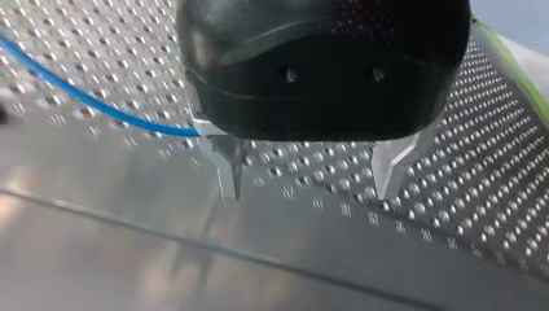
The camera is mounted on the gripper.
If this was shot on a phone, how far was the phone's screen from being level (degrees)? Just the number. 52
